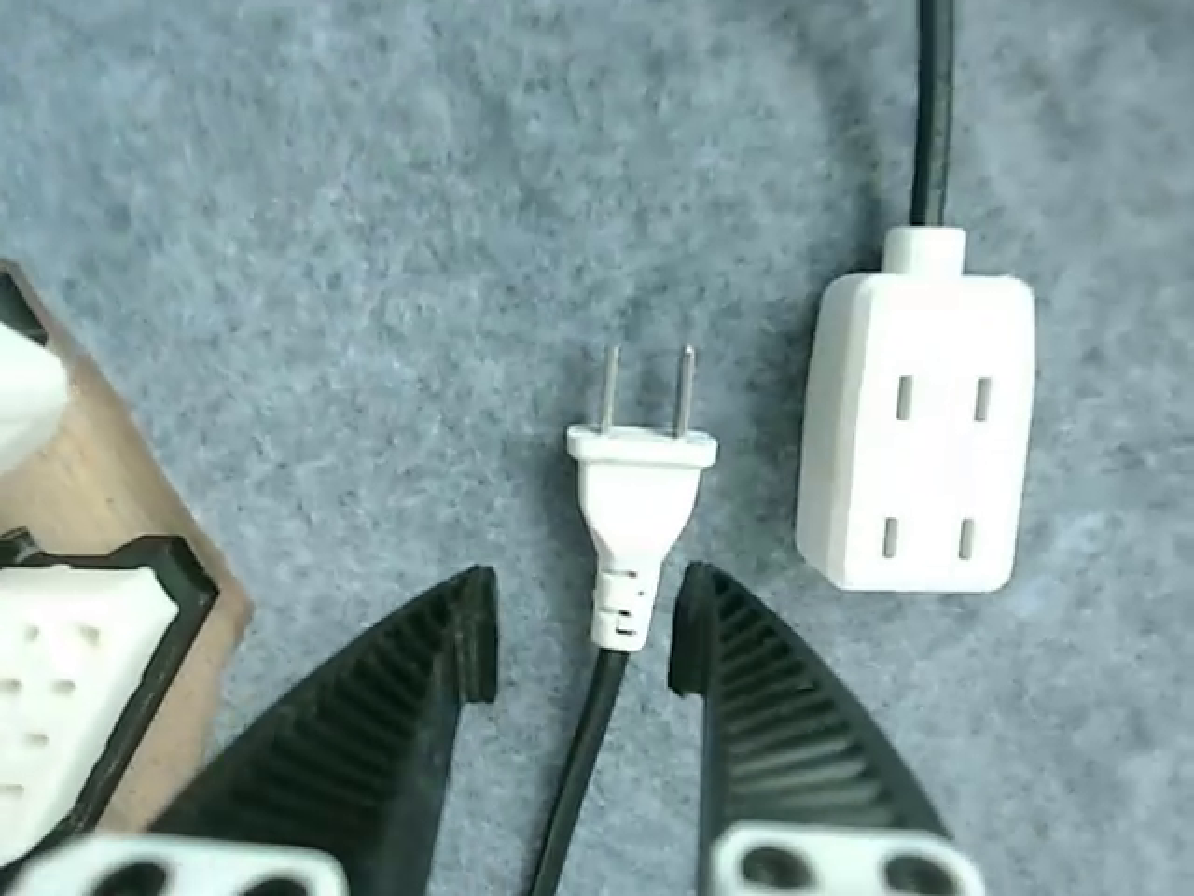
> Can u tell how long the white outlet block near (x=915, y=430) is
Approximately 60 millimetres.
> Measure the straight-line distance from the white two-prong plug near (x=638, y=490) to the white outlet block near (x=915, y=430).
Approximately 47 millimetres.
